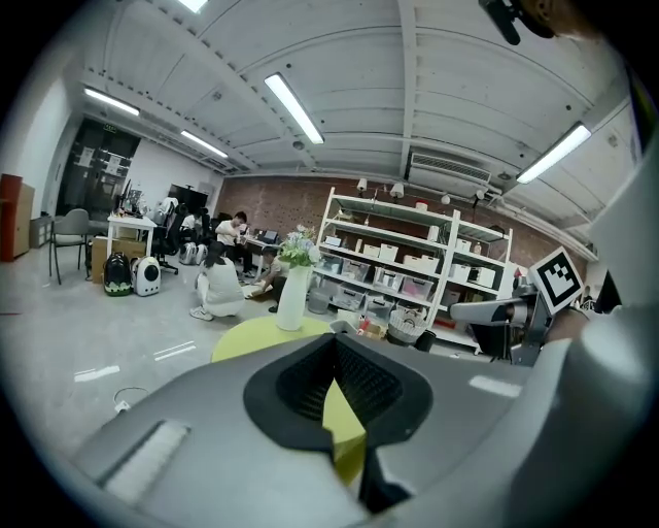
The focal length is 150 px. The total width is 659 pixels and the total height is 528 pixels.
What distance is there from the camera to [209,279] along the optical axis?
47.93 inches

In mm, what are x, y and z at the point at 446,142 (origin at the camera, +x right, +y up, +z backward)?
(1589, 1656, -1552)

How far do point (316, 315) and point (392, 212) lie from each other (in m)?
1.983

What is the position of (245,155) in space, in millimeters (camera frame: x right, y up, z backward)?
(-2251, 2775, -3279)

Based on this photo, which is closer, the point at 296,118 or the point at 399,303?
the point at 296,118

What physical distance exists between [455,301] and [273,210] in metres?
4.010

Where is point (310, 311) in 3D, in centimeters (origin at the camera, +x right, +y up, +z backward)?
(-31.7, -73.9, -220.8)

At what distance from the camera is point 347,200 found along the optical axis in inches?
94.50

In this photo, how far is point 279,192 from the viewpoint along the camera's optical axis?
3.494 m

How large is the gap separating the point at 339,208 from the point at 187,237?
4176 mm

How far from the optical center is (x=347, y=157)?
2702mm

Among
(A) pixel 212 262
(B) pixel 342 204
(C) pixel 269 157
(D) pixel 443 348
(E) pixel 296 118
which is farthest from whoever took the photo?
(C) pixel 269 157

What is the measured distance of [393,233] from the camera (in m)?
2.086

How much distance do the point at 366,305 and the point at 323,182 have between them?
264.2cm

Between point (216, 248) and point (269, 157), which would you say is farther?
point (269, 157)

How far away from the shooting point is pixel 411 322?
157.8 cm

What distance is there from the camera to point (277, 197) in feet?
11.503

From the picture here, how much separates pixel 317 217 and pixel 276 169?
1.868m

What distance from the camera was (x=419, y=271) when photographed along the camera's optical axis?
203.0 centimetres

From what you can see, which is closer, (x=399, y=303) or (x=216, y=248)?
(x=216, y=248)

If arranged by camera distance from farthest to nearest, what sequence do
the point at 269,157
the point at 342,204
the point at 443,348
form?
the point at 269,157
the point at 342,204
the point at 443,348

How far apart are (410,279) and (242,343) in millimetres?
2137

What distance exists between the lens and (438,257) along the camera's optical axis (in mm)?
2332
